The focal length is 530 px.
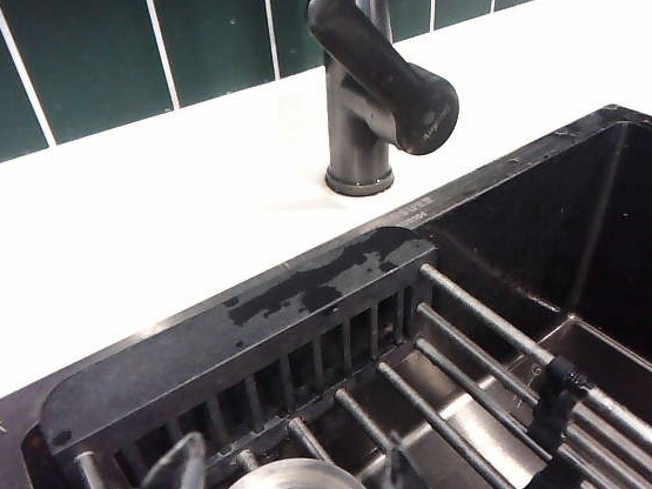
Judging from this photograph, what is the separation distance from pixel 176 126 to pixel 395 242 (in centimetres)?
16.4

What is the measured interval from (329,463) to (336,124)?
0.20 meters

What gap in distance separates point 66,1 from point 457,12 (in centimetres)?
31.7

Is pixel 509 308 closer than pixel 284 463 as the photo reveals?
No

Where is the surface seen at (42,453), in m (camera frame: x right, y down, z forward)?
(-0.117, 0.087, 0.227)

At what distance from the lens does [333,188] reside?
372 mm

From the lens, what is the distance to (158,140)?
0.35m

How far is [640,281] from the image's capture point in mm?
458

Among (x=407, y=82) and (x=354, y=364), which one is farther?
(x=354, y=364)

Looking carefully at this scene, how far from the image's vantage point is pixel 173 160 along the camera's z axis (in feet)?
1.19

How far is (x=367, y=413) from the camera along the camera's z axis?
32.0cm

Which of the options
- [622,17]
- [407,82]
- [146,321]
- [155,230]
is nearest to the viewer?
[407,82]

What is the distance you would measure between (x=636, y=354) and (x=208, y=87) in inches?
17.24

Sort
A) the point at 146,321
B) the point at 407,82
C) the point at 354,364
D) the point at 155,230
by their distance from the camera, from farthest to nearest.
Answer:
the point at 155,230 > the point at 354,364 > the point at 146,321 > the point at 407,82

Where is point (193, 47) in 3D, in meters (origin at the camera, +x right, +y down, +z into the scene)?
(-0.085, -0.126, 0.346)

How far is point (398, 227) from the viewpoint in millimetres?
322

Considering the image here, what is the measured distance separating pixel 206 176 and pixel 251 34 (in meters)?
0.10

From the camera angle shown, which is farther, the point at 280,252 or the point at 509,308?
the point at 509,308

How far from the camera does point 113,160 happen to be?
338 millimetres

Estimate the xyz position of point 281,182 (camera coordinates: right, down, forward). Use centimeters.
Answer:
(-3.2, -4.5, 38.7)

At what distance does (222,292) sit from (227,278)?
1.7 centimetres

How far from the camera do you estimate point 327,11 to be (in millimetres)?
229

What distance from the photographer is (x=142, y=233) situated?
35.0 cm
